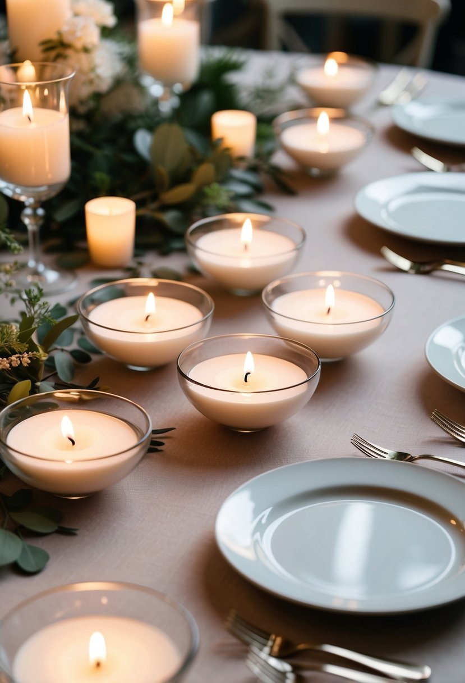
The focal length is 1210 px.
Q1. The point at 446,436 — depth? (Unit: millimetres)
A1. 1063 millimetres.

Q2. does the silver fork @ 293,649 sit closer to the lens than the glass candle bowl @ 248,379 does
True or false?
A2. True

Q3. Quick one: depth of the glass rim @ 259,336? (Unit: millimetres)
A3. Its depth is about 1087 millimetres.

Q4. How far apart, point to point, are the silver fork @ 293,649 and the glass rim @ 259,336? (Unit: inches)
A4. About 13.0 inches.

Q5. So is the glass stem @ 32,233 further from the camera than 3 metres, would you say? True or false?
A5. False

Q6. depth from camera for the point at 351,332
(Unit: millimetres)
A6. Roughly 1130 millimetres from the viewpoint.

